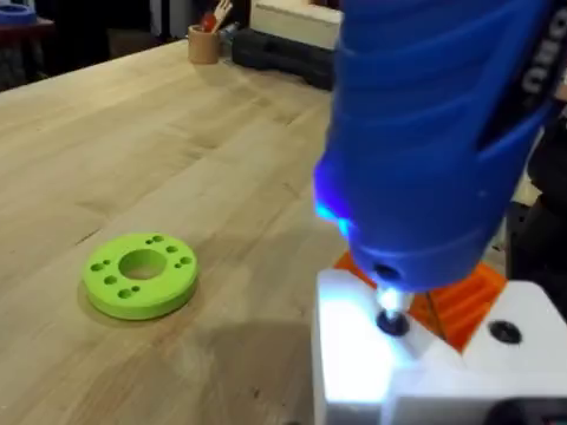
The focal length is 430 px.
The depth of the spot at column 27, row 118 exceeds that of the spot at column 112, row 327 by 0.24 metres.
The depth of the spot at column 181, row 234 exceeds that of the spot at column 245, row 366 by 0.11 metres.
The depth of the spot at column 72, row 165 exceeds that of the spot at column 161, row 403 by 0.21 metres.
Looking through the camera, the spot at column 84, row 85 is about 0.68 metres away.
